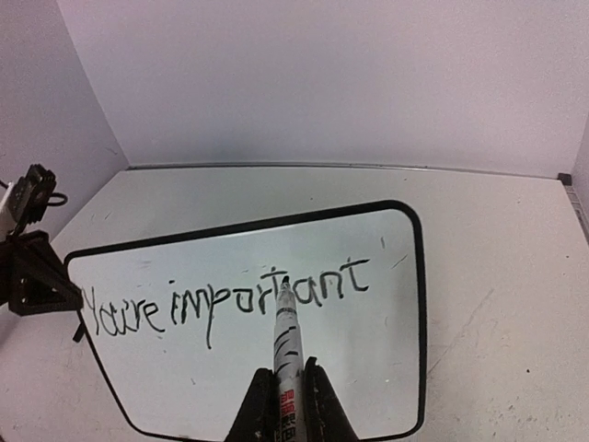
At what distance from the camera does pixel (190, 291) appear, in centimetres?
22.5 cm

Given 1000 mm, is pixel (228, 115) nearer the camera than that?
yes

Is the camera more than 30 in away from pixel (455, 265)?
no

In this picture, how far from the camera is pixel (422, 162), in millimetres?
582 mm

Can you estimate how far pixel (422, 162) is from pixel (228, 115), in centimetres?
42.5 cm

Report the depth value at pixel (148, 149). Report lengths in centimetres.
84.4 cm

